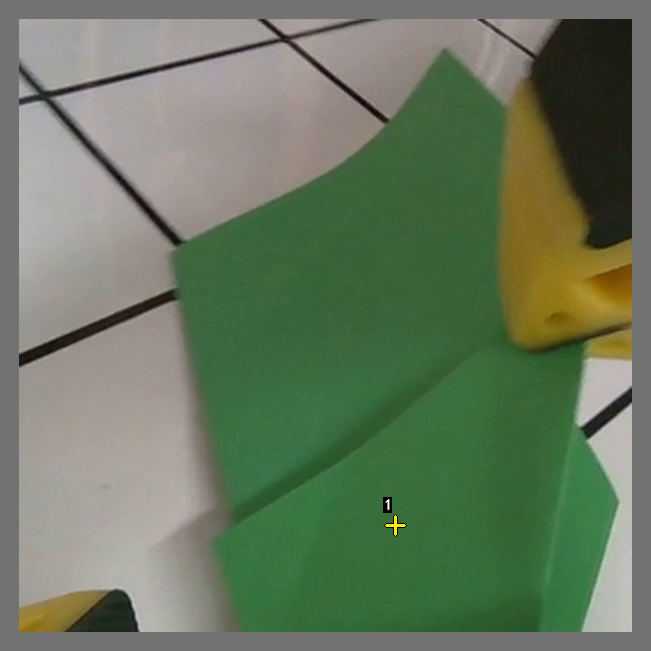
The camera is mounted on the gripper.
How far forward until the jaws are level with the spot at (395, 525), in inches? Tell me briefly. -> The spot at (395, 525) is 1.2 in ahead.
